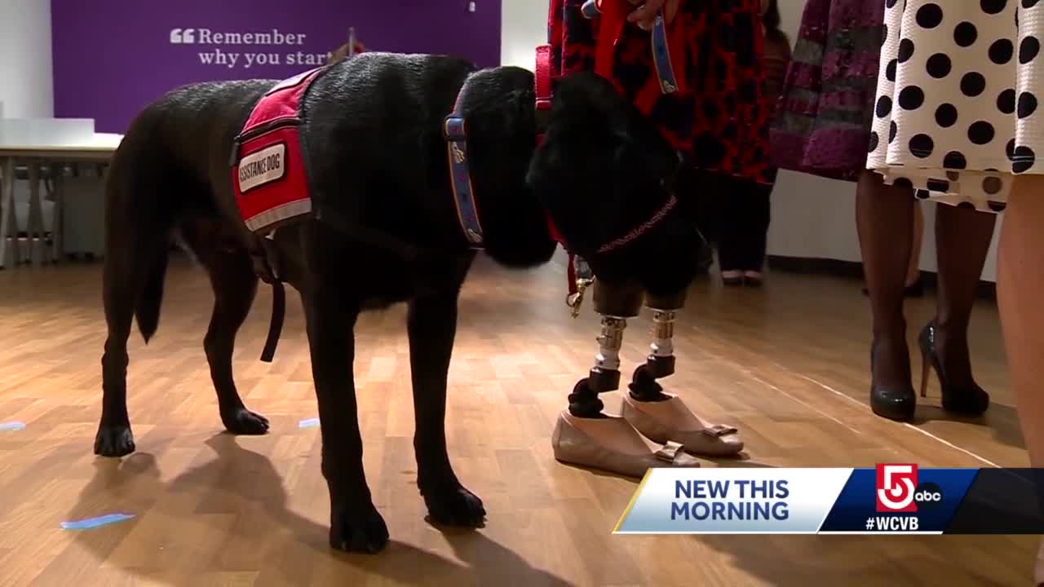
the depth at the red leash located at (540, 139)?
Answer:
approx. 4.9 ft
What's the overall length of the beige ballet flat located at (617, 454)?
Answer:
approx. 0.8 ft
how long is the thing, the blue tape on floor located at (96, 521)
Answer:
approx. 0.3 ft
Measure the width of the beige ballet flat located at (617, 454) from the image.
Answer:
approx. 0.3 ft
Tell me the distance between the camera and the beige ballet flat located at (617, 454).
Answer:
approx. 6.5 ft
What depth does the camera see the black dog at?
Answer:
approx. 5.1 ft
Between the black high heel shoe located at (950, 392) and the blue tape on floor located at (96, 521), what's closest to the camera?
Answer:
the blue tape on floor
